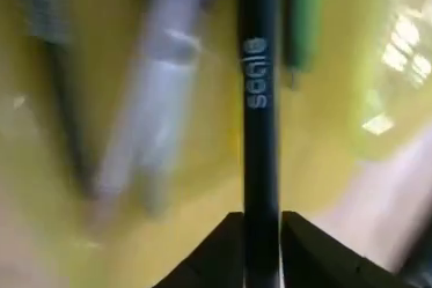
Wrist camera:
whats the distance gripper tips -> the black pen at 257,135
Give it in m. 0.031 m away.
